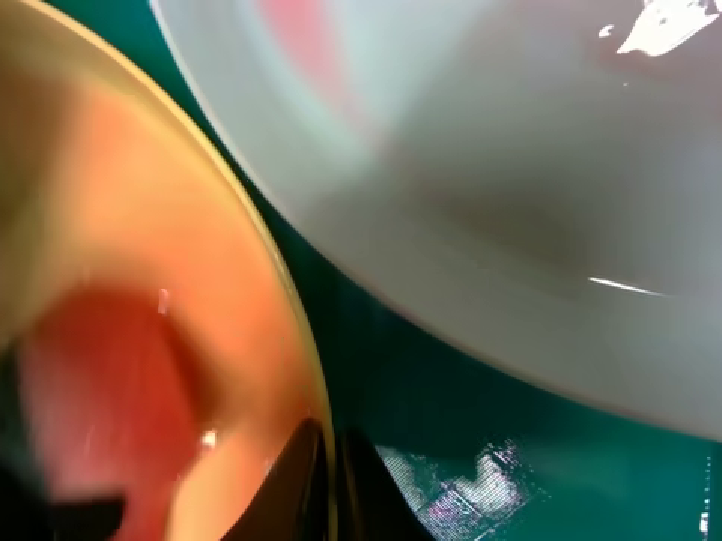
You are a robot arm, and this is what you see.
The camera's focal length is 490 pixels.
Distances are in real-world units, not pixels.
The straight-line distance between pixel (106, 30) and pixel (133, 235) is 0.045 m.
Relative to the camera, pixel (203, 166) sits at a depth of 0.106 m.
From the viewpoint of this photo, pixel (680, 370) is 0.092 m away.
